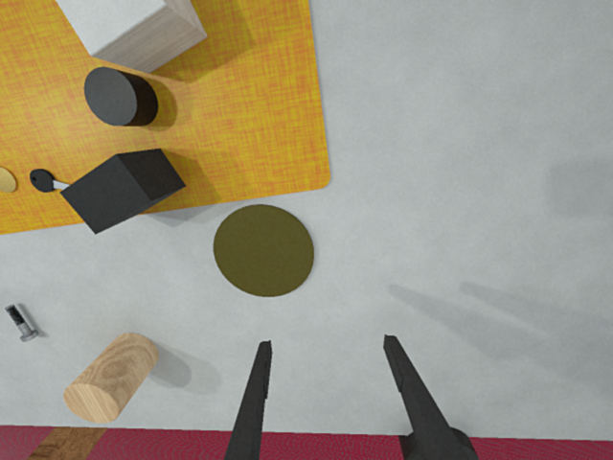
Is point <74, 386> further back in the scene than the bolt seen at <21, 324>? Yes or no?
no
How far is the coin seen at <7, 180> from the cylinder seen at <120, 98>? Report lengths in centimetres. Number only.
16.4
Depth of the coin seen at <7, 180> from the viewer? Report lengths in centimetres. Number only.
24.7
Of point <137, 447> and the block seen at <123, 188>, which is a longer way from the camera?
point <137, 447>
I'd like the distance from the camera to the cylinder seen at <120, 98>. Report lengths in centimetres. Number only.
19.1
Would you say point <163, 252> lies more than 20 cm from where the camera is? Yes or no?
yes
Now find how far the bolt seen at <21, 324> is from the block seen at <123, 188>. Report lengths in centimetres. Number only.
27.0
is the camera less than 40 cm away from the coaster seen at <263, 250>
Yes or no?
yes
